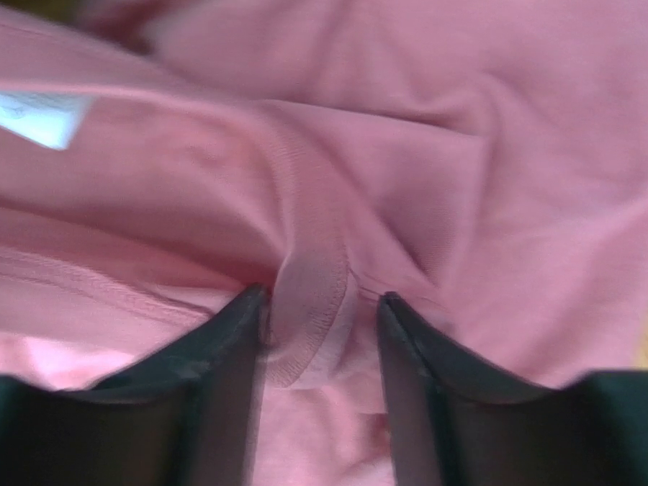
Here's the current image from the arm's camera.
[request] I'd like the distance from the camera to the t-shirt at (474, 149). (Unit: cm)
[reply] 14.7 cm
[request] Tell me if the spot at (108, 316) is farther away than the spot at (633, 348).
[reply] no
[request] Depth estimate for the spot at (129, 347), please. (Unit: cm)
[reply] 14.2 cm
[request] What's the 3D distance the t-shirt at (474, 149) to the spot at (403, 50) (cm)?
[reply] 3.8 cm
